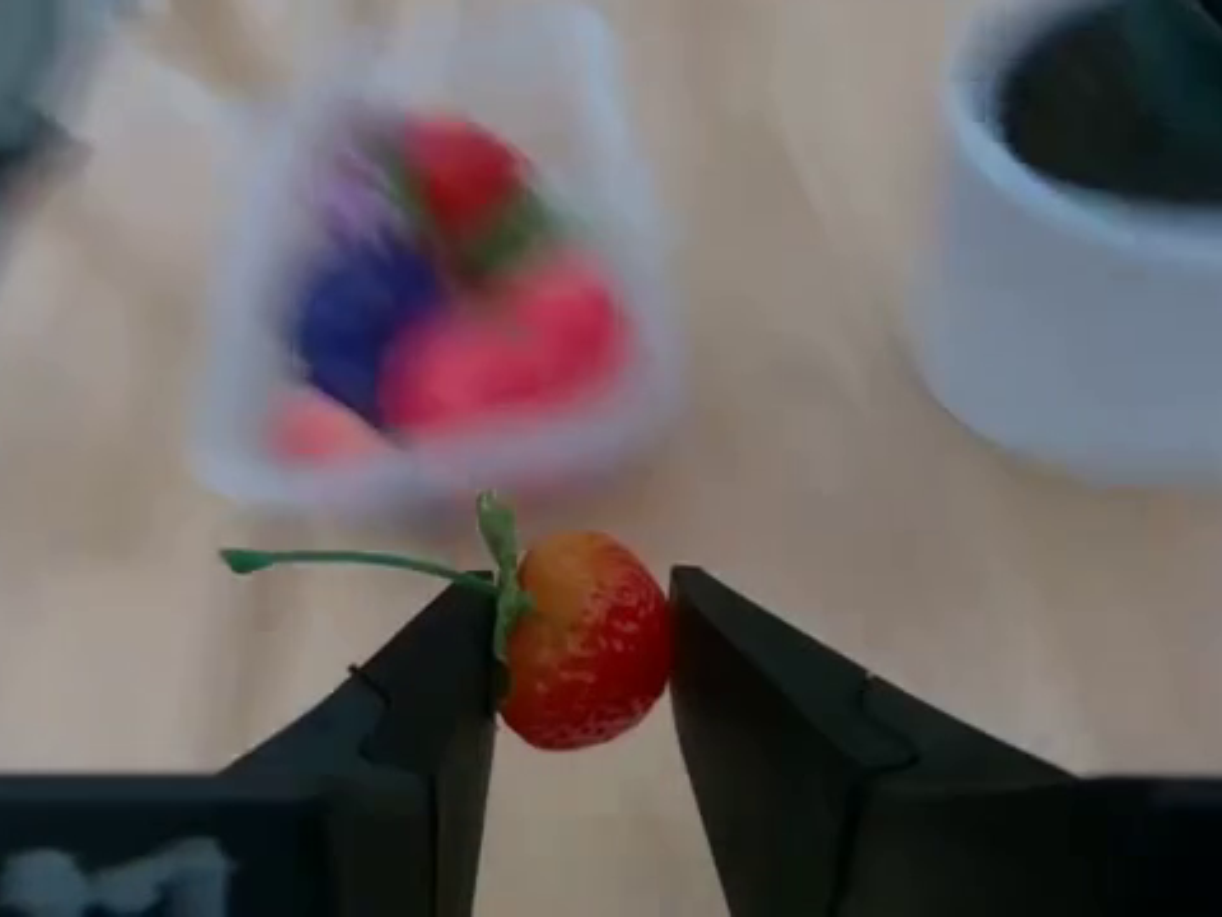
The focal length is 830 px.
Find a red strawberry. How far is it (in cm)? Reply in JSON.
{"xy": [589, 640], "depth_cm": 9.5}
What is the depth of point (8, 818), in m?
0.035
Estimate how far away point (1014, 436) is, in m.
0.194
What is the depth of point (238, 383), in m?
0.267
